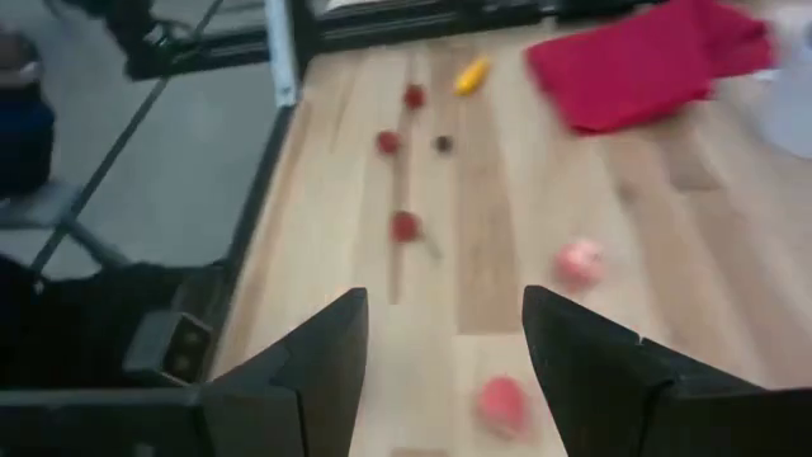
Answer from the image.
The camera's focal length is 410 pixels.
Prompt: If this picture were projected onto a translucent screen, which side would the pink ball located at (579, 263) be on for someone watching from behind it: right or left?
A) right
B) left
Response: B) left

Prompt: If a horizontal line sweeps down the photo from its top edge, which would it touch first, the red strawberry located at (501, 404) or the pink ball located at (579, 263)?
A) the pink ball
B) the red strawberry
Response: A) the pink ball

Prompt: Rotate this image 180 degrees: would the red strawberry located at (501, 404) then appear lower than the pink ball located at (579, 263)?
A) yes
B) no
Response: B) no

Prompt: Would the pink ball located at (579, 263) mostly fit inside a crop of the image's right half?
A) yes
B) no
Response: A) yes

